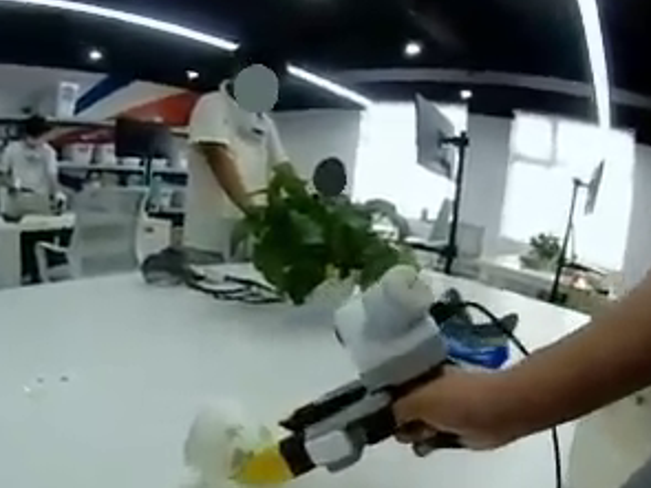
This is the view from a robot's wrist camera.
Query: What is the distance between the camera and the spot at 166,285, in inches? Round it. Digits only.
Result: 46
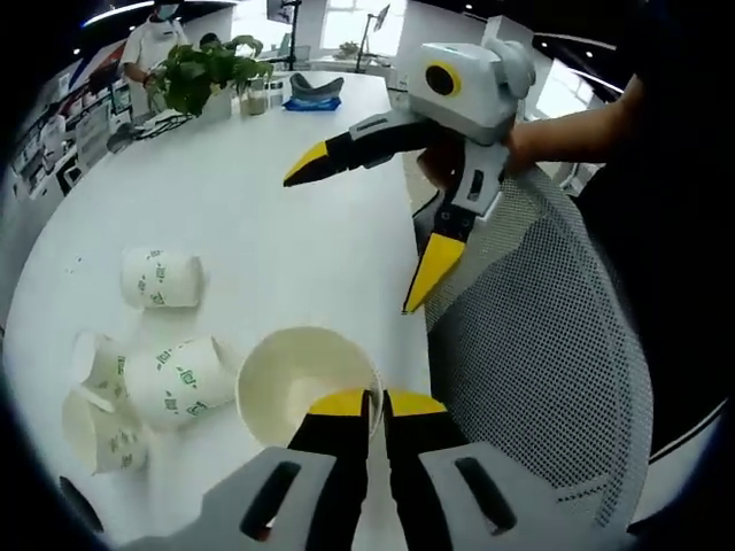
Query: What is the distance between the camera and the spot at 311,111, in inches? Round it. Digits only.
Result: 23
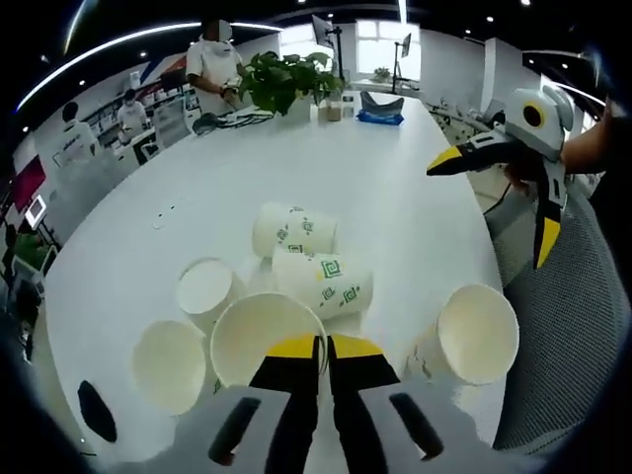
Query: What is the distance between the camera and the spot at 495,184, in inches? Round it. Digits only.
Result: 73
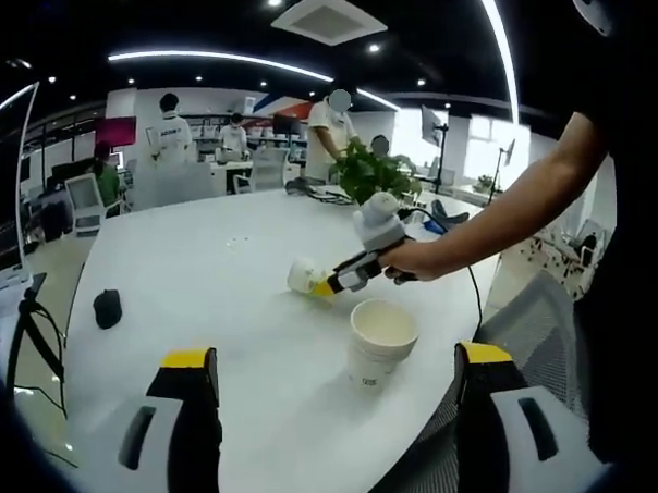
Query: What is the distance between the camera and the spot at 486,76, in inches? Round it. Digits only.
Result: 102
